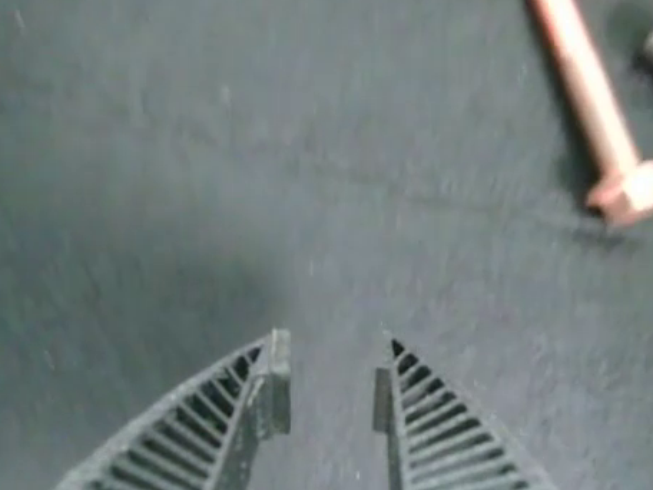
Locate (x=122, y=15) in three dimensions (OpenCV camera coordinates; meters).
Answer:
(-0.062, -0.069, 0.201)

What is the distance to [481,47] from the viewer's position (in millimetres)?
196

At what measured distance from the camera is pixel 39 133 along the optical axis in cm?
19.2

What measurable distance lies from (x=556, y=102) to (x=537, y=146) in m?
0.015

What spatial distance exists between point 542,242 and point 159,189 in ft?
0.352

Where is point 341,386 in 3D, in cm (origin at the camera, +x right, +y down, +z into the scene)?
(0.4, 3.6, 16.5)

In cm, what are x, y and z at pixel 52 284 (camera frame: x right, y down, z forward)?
(-7.5, 1.1, 17.8)

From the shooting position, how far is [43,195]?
0.609 feet

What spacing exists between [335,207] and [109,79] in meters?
0.078

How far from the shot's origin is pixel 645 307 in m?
0.171

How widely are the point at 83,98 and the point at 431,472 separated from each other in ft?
0.507

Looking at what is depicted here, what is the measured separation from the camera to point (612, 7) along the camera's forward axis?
0.651ft

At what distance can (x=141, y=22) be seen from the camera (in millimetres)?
200

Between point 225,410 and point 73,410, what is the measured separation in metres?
0.077

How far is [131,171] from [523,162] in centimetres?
11.1

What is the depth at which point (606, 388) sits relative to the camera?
0.165m

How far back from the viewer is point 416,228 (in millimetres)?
179

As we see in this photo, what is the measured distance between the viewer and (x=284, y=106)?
7.47 inches
